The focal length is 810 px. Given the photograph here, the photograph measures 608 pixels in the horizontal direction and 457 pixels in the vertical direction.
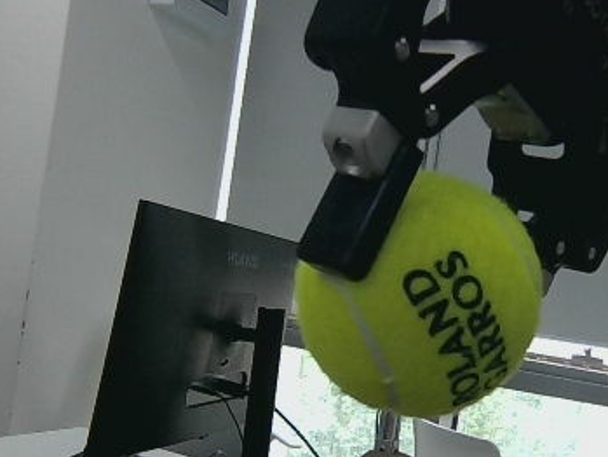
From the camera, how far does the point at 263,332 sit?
117.7cm

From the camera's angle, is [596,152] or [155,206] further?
[155,206]

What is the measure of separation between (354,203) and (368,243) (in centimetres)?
1.0

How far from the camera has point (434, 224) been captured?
0.205 meters

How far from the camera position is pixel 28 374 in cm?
221.3

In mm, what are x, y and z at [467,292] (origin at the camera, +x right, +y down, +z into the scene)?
(42, 16, 204)

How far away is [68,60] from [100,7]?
18.2 centimetres

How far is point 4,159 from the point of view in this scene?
225.8 cm

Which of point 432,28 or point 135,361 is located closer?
point 432,28

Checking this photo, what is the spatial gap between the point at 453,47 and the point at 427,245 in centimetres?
4.9

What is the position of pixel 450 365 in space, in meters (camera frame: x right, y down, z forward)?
(0.038, 0.036, 0.208)

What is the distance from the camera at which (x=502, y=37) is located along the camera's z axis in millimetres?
207

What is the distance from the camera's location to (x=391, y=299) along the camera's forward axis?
20.4 cm

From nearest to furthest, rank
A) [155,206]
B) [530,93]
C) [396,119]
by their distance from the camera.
1. [396,119]
2. [530,93]
3. [155,206]

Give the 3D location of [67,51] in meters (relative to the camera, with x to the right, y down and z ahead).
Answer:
(-0.608, -0.454, 2.235)

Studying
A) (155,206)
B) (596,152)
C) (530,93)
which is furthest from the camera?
(155,206)

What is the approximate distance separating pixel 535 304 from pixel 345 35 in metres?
0.088

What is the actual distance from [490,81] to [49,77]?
2.150 m

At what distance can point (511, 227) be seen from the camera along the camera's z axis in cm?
21.5

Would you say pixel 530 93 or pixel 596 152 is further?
pixel 596 152

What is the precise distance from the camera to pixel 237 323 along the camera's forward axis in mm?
1217

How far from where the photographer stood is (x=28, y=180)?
221.8 cm

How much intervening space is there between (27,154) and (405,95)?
2167 mm
